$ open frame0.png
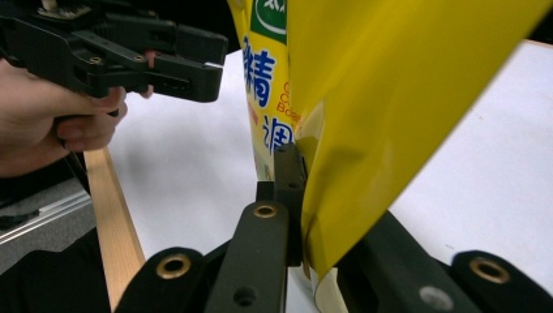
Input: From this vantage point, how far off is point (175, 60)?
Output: 16.3 cm
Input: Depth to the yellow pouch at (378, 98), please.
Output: 5.2 cm
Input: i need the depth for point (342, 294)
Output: 7.4 cm
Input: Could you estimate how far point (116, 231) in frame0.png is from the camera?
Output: 23.4 cm
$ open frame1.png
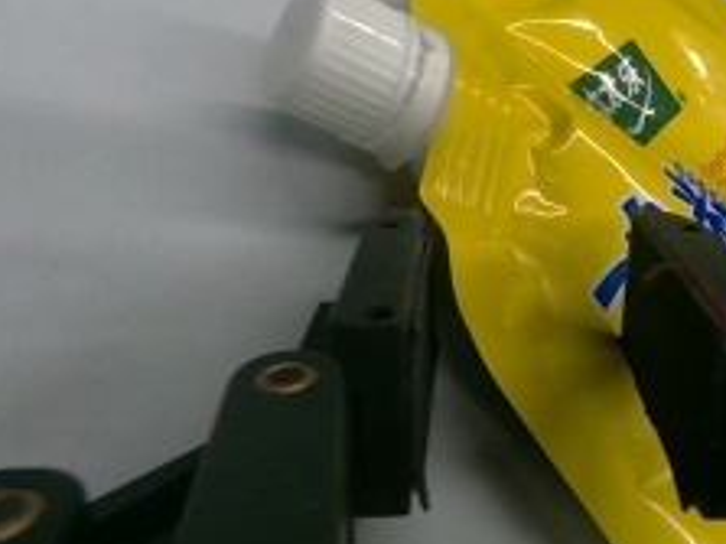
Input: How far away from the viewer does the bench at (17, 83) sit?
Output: 10.5 cm
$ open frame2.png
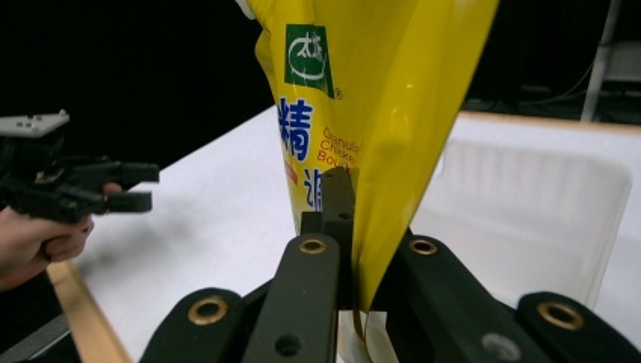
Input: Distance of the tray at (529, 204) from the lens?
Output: 26.2 cm
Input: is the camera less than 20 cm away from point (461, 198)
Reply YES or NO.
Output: NO
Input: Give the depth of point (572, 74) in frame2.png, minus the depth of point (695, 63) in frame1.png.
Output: 129.1 cm
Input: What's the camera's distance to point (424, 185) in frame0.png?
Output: 22.3 cm
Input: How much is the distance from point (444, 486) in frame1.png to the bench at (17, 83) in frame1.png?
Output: 8.4 cm
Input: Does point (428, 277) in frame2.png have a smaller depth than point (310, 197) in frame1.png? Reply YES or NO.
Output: YES
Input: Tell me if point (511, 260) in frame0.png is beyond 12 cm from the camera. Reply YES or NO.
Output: YES
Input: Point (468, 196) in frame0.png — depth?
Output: 21.1 cm
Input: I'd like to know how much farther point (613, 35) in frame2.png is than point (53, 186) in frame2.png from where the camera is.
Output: 90.3 cm
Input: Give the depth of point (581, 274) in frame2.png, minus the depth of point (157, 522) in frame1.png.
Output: 17.5 cm
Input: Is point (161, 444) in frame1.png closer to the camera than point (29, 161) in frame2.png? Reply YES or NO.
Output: YES
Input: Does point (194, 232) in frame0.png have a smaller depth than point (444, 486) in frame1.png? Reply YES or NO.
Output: NO
